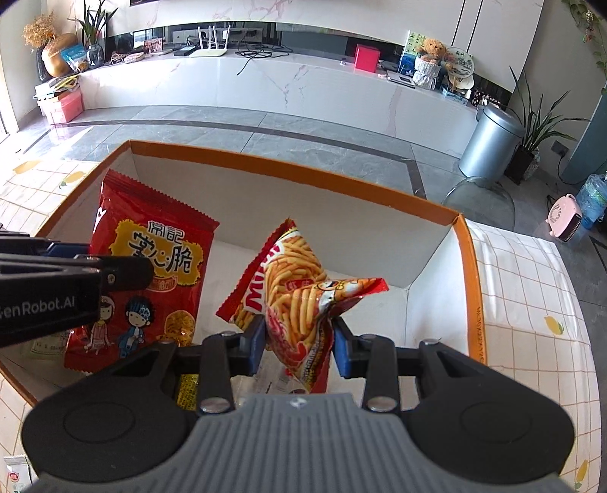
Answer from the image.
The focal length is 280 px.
Q1. hey which is further back, pixel x=184, y=120 or the Mimi stick-snack bag
A1. Pixel x=184, y=120

Q2. Range to pixel x=486, y=301? Answer in centimetres.
A2. Approx. 28.9 centimetres

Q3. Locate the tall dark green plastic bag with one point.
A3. Not visible

